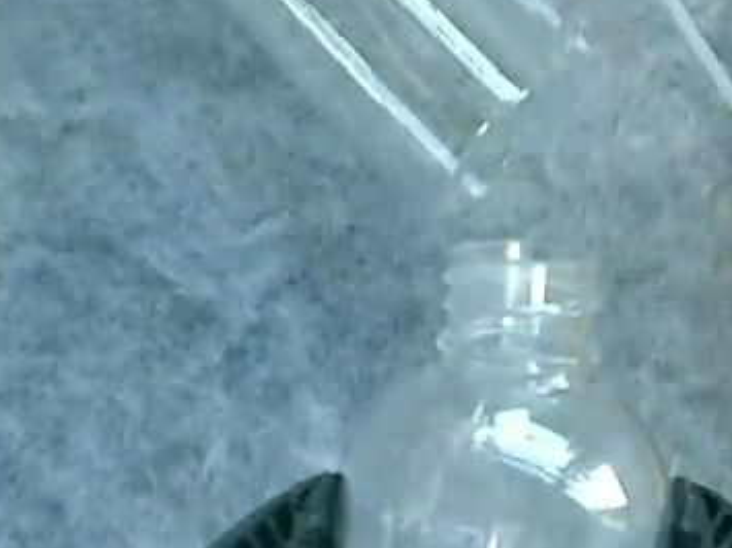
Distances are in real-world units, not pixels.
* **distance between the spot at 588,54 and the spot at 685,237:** 52 millimeters
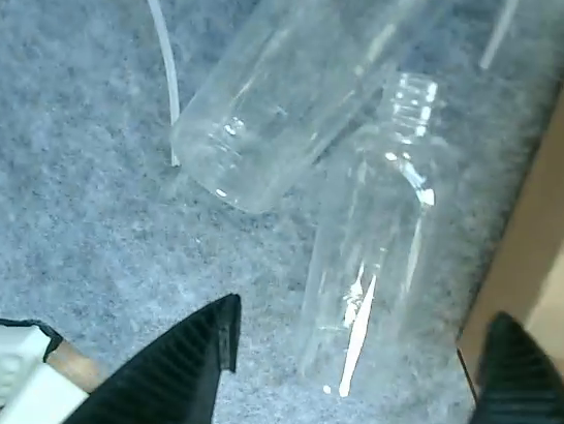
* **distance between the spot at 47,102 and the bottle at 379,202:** 127 millimeters
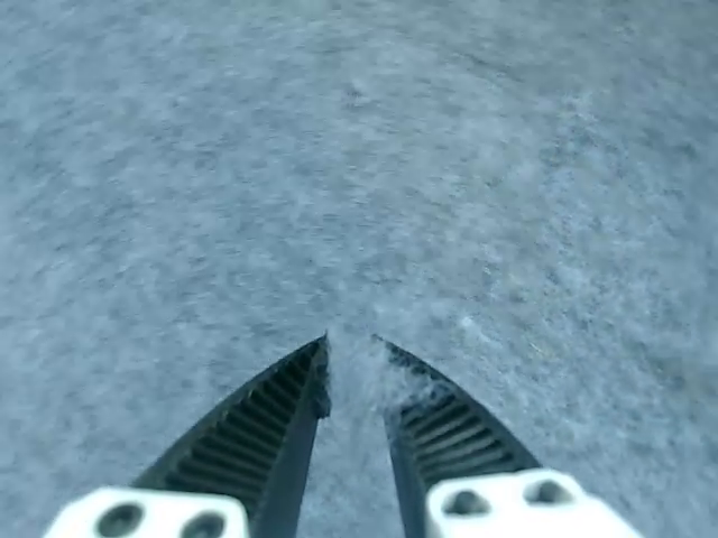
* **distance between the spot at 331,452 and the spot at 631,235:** 123 millimeters
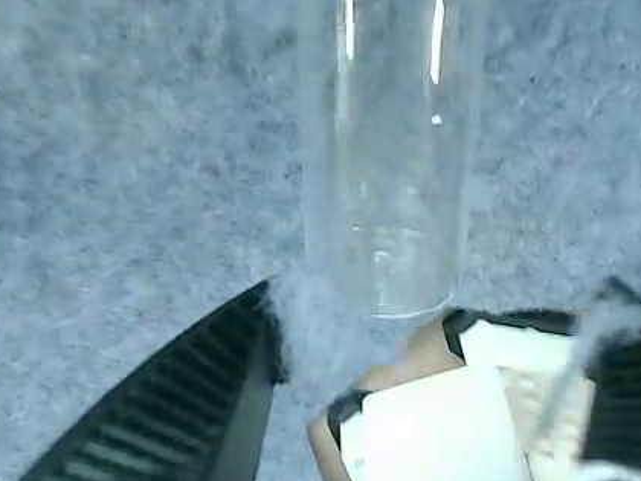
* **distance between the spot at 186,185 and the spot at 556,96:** 105 millimeters
